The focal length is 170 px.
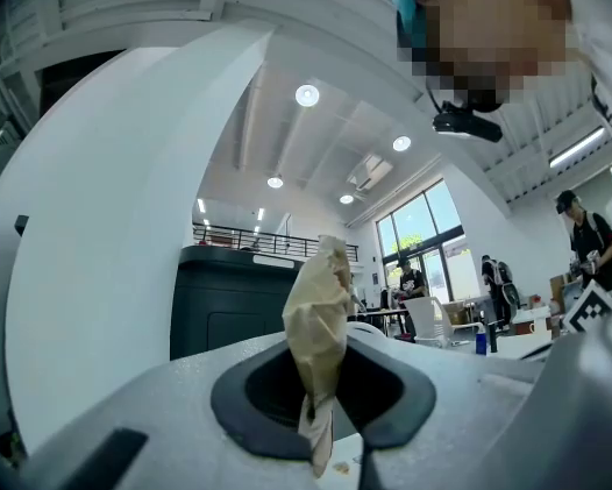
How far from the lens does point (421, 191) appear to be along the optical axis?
519.4 cm

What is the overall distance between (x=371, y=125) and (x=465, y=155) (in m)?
3.67

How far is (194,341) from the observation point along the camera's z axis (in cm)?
37.6

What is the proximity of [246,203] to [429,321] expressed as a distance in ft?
19.56

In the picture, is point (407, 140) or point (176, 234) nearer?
point (176, 234)

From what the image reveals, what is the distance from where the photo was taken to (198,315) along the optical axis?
0.40 metres

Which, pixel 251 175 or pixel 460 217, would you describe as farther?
pixel 251 175

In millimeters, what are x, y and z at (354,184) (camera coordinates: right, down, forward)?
(1830, -2328, 6340)

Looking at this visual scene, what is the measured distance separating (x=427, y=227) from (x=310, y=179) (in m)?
4.48

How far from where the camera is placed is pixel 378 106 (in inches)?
45.90

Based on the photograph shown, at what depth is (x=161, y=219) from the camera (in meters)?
0.27

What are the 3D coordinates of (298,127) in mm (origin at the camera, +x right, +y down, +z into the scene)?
(-265, -3505, 4657)

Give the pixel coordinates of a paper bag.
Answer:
(321, 310)

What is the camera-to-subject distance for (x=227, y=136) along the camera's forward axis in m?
4.86

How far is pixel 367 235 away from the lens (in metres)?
7.02

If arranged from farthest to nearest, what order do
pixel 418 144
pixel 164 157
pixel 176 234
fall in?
pixel 418 144, pixel 176 234, pixel 164 157

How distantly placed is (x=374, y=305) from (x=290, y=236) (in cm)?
400.9

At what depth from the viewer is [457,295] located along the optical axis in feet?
12.57
